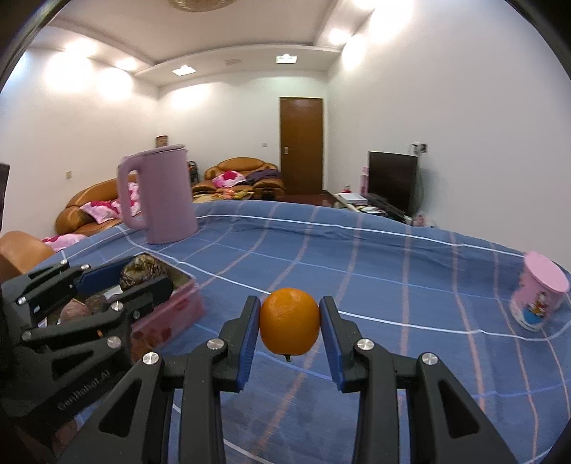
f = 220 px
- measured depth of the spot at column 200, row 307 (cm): 24
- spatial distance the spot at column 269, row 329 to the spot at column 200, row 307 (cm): 16
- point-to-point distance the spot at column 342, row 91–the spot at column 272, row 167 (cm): 187
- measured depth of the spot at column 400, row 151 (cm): 162
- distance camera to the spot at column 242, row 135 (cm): 389
